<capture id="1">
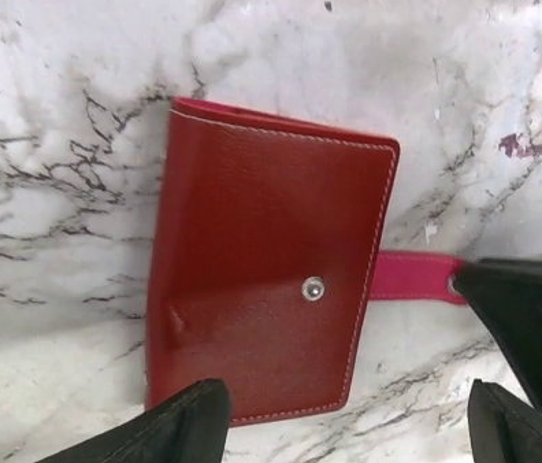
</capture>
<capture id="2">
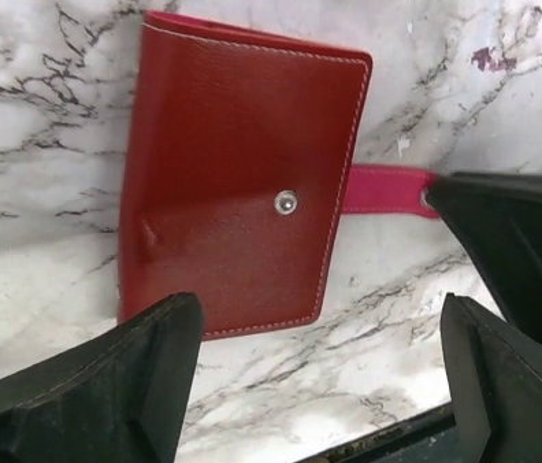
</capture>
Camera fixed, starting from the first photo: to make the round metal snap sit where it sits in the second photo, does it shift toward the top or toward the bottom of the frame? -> toward the top
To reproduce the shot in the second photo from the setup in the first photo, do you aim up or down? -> down
